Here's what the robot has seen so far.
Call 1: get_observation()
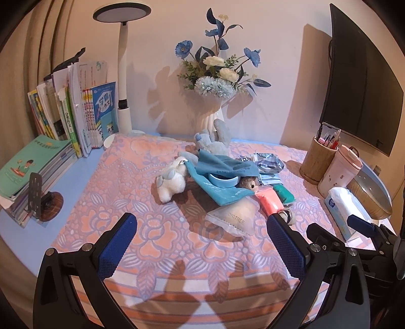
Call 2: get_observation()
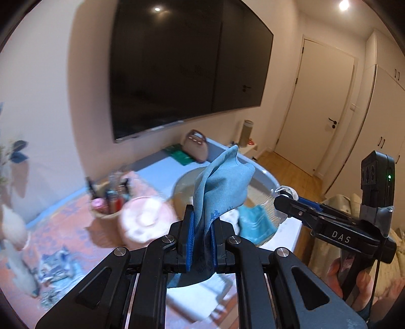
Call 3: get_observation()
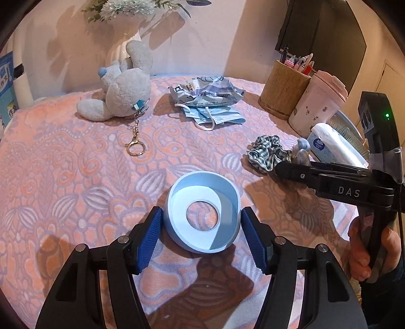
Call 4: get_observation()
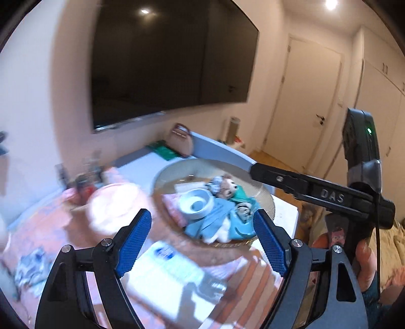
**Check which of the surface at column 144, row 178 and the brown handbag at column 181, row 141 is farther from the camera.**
brown handbag at column 181, row 141

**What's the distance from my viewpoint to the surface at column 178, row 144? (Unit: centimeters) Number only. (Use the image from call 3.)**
18.4

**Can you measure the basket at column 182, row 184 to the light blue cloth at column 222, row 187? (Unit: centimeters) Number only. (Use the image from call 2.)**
29.0

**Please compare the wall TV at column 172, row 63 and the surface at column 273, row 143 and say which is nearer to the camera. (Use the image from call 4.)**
wall TV at column 172, row 63

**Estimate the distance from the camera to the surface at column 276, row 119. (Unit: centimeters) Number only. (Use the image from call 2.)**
190.9

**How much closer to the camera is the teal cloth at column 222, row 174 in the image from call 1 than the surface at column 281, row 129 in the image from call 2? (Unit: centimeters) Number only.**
195.0

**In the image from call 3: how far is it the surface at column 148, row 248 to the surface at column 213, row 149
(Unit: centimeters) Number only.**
13.9

